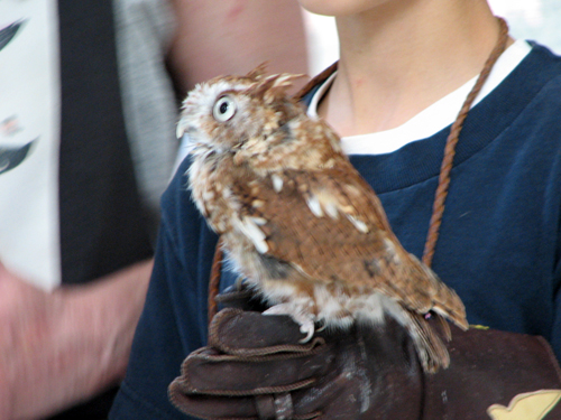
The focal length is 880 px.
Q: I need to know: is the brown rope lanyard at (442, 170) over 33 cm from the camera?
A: yes
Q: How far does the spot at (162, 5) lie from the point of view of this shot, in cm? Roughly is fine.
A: 67 cm.
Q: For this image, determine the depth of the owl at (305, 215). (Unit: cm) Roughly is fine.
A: Close to 47 cm.
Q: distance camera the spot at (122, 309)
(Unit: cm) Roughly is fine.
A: The spot at (122, 309) sits about 67 cm away.
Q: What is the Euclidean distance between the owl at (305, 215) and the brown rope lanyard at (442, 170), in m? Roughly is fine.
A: Roughly 0.10 m in a straight line.
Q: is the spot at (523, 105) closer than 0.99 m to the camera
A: yes
